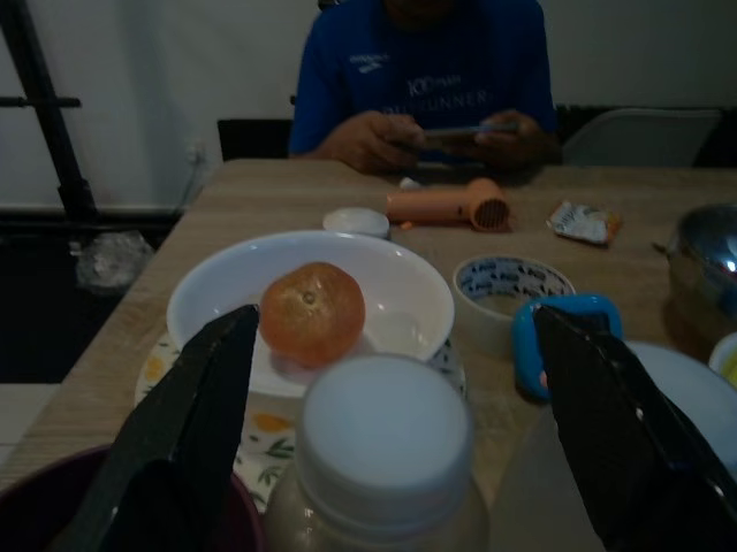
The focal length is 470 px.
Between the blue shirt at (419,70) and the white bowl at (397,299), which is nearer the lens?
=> the white bowl
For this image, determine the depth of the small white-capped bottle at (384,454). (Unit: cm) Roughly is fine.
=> about 9 centimeters
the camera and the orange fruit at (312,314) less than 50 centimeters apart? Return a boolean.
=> true
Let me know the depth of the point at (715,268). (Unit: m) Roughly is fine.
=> about 0.28 meters
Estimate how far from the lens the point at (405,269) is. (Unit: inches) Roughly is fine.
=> about 12 inches
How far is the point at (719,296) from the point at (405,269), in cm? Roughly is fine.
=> about 19 centimeters
